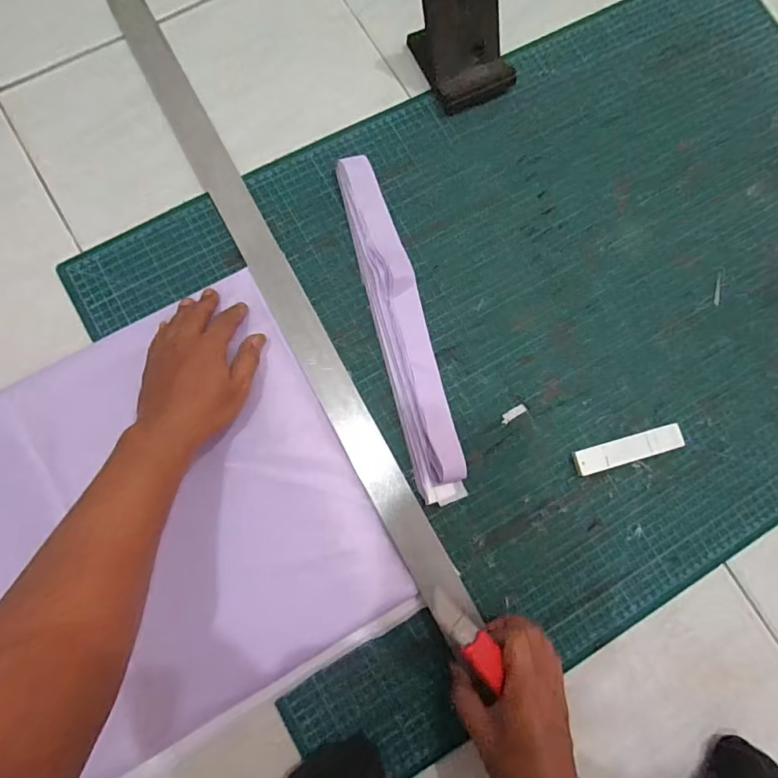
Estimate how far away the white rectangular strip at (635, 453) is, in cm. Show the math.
Edges: (575, 465), (682, 434)
True span ≈ 11.6 cm
Span in pixels = √((682 - 575)² + (465 - 434)²) = 111 px
Focal length ≈ 460 px
Distance = focal length × true span / span in pixels = 460 × 11.6 / 111 = 48.1 cm
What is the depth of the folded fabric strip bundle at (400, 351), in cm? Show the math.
Edges: (356, 155), (448, 503)
True span ≈ 37.5 cm
Span in pixels = √((448 - 356)² + (503 - 155)²) = 360 px
Distance = focal length × true span / span in pixels = 460 × 37.5 / 360 = 47.9 cm
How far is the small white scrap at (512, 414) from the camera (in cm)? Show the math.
Edges: (501, 421), (525, 406)
True span ≈ 3.0 cm
Span in pixels = √((525 - 501)² + (421 - 406)²) = 28 px
Distance = focal length × true span / span in pixels = 460 × 3.0 / 28 = 49.3 cm
